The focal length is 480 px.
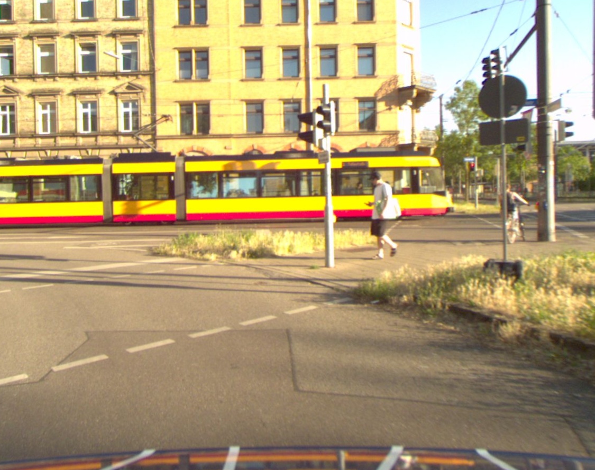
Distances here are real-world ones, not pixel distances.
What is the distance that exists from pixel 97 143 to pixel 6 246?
51.0ft

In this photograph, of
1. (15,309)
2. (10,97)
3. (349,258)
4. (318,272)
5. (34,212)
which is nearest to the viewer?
(15,309)

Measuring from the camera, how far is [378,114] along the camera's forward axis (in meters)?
30.6

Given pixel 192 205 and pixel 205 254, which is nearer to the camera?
pixel 205 254

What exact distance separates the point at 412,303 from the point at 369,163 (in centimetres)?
1700

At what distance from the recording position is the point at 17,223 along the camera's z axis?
2111 cm

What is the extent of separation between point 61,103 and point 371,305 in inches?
1119

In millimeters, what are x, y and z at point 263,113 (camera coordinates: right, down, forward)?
(-2360, -7619, 29925)

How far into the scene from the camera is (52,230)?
20926 mm

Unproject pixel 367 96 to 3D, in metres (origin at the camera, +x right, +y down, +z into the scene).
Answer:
(4.12, -8.63, 30.35)

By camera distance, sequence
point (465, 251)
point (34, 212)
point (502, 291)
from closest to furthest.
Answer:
point (502, 291), point (465, 251), point (34, 212)

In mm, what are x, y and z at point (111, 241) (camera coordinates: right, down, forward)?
(-6541, 230, 16087)

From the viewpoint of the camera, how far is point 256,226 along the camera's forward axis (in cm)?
2172

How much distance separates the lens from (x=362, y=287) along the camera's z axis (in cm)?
699

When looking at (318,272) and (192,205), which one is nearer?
(318,272)

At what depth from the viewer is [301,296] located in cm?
756

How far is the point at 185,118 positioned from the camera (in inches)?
1160

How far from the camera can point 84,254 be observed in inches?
510

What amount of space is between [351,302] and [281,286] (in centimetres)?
161

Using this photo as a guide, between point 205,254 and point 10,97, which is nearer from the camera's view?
point 205,254

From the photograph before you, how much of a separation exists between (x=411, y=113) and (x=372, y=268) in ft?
80.7

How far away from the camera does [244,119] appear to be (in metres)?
29.7

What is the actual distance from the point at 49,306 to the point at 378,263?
20.8 ft
